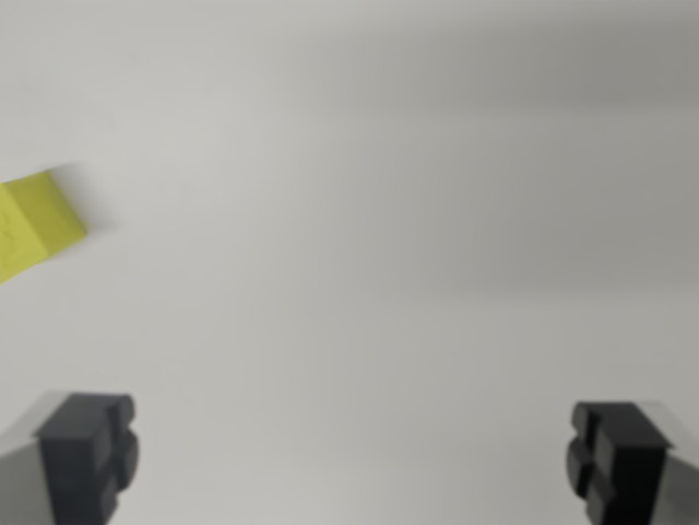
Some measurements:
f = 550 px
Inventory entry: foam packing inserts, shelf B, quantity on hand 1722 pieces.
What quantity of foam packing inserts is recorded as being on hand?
The recorded quantity on hand is 1722 pieces.
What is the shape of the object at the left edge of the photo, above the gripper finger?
The object appears to be shaped like a cube or block.
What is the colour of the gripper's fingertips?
Black or dark grey
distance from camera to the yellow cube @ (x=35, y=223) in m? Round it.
0.36 metres
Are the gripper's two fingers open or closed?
The gripper's two fingers are open.
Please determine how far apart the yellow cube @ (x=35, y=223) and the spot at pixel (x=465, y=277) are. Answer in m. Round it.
0.29 metres
